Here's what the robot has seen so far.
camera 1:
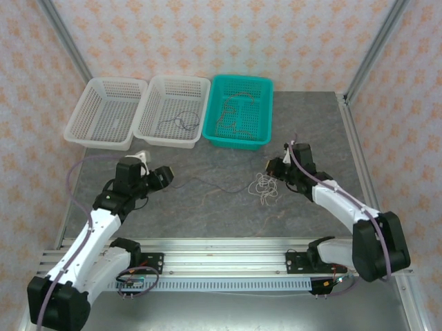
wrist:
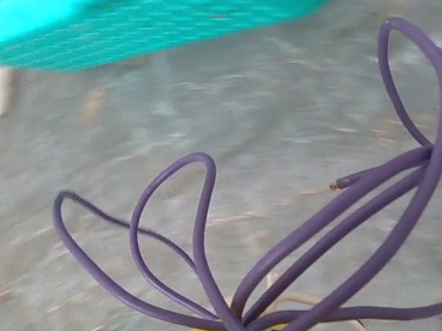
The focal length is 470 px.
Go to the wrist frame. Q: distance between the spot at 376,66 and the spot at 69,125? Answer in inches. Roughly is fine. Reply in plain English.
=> Estimated: 8 in.
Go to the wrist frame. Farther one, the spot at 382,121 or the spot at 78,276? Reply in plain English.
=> The spot at 78,276, I'd say.
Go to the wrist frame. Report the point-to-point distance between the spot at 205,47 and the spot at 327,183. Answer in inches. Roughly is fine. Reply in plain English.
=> roughly 4 in
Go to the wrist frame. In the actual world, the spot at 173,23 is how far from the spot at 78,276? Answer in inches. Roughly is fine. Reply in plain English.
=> Just about 6 in.
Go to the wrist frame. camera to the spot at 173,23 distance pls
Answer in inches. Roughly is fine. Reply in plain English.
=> It's roughly 8 in from the lens.
